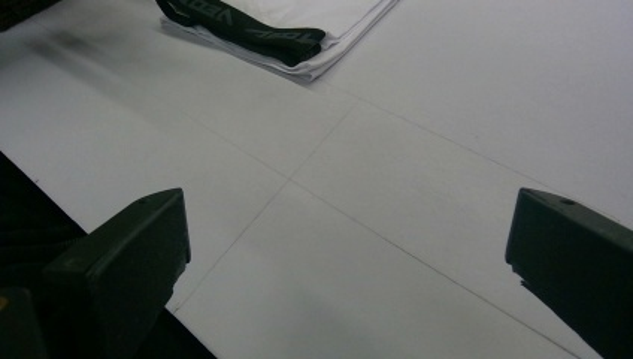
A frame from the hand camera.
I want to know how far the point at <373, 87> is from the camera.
Approx. 0.267 meters
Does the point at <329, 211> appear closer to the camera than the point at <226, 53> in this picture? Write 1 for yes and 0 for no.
1
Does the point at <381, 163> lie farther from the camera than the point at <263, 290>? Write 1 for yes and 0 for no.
1
